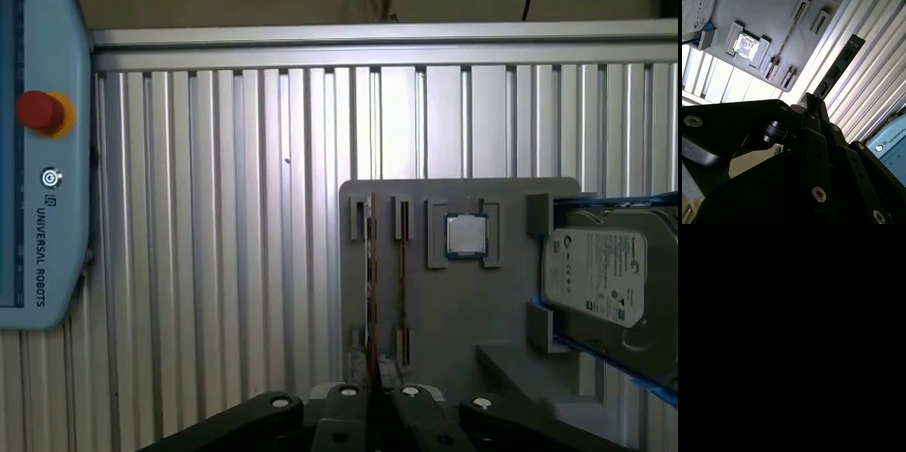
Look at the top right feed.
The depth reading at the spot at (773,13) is 29 cm.
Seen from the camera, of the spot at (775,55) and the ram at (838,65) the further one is the spot at (775,55).
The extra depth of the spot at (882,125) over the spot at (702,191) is 34 cm.
